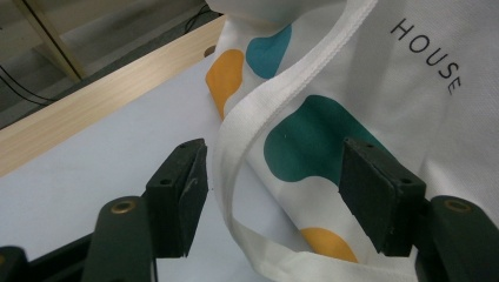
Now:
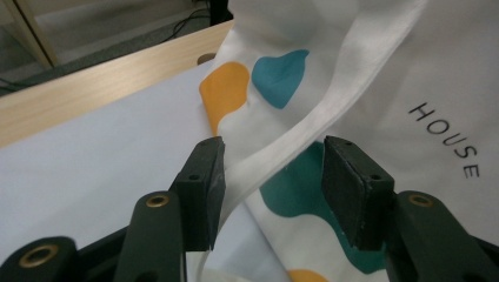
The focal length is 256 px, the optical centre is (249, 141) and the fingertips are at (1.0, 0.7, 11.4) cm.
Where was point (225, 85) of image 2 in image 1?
[225, 71]
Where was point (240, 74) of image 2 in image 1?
[237, 58]
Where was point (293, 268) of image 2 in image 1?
[305, 226]
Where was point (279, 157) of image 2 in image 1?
[272, 122]
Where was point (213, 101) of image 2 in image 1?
[217, 88]
